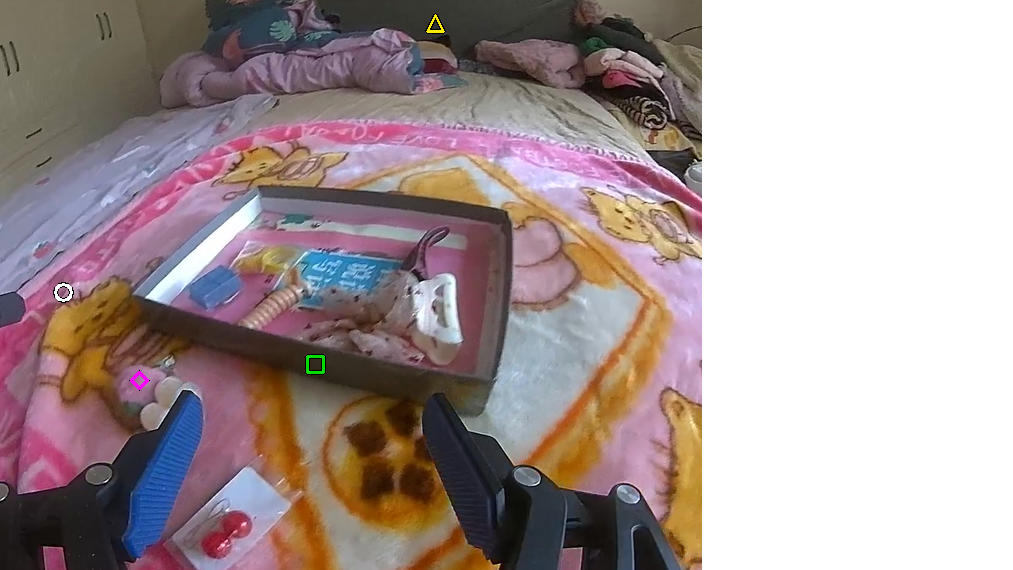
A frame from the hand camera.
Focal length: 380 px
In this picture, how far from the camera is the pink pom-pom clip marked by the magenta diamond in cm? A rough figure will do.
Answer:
24cm.
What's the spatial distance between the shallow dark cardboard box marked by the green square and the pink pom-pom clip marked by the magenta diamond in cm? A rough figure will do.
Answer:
13cm.
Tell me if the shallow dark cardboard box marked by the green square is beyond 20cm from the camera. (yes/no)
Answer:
Yes.
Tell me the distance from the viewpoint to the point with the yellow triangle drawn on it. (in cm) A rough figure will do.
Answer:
158cm.
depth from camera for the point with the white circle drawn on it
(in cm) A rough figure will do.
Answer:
39cm.
